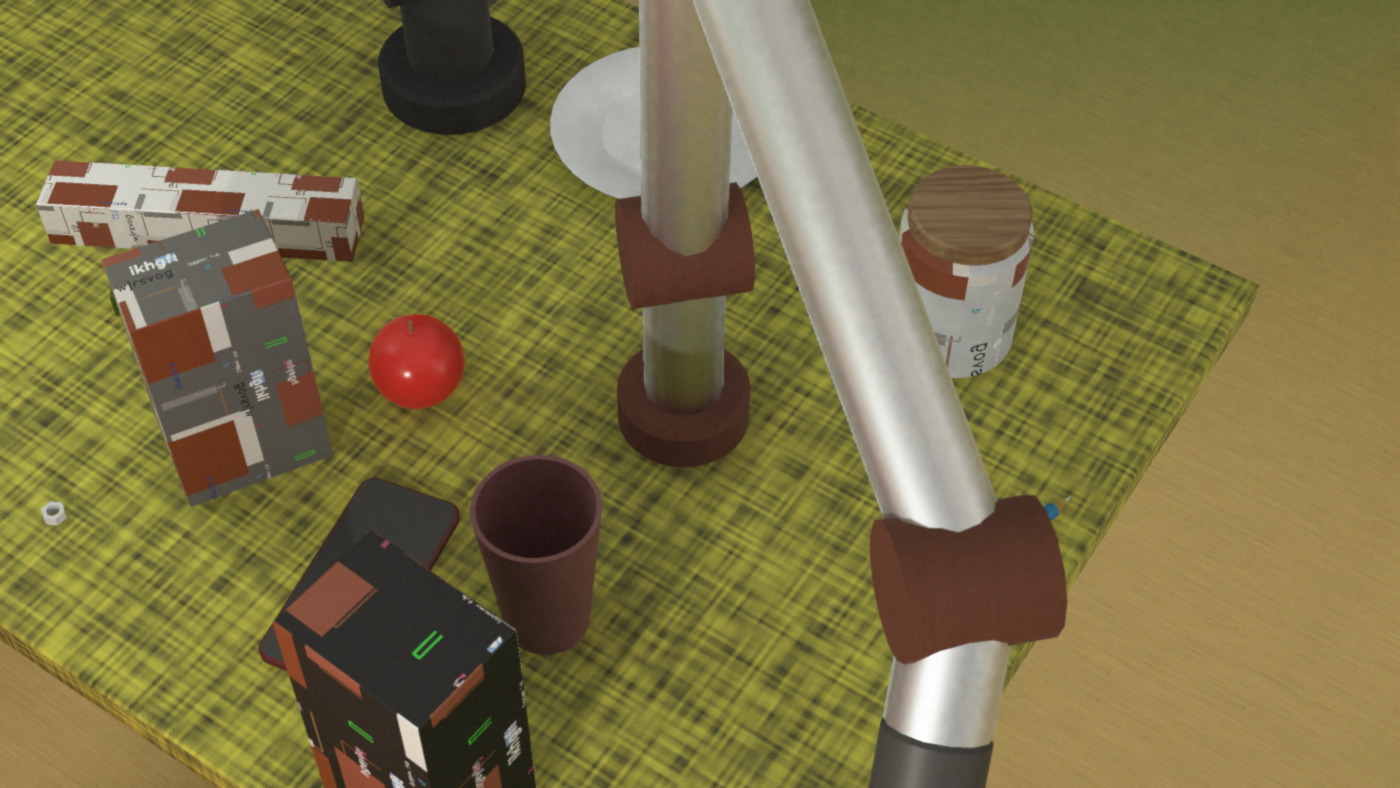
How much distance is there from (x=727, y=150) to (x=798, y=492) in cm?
26.2

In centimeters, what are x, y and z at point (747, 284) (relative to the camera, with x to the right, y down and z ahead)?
(2.8, -6.4, 110.4)

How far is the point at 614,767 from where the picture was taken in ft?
3.551

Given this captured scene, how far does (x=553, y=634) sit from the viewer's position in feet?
3.632

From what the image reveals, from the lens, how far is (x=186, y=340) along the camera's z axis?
108.6cm

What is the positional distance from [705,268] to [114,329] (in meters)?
0.446

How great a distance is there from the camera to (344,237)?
1.306 meters

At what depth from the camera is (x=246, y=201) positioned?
1306mm

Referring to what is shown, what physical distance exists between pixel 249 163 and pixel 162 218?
0.103 meters

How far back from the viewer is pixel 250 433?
116.8cm

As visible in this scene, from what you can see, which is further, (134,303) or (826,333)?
(134,303)

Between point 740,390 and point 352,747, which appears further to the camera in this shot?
point 740,390

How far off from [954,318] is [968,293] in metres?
0.025

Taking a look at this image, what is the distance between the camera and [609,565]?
1.169 m

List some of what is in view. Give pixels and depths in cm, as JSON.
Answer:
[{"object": "box", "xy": [222, 354], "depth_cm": 110.7}, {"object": "nut", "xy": [51, 509], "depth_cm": 118.8}]

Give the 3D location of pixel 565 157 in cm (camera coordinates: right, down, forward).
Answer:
(-9.7, -17.0, 137.1)

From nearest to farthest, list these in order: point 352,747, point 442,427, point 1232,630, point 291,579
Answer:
1. point 352,747
2. point 291,579
3. point 442,427
4. point 1232,630

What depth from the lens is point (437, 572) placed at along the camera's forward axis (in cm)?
116.4
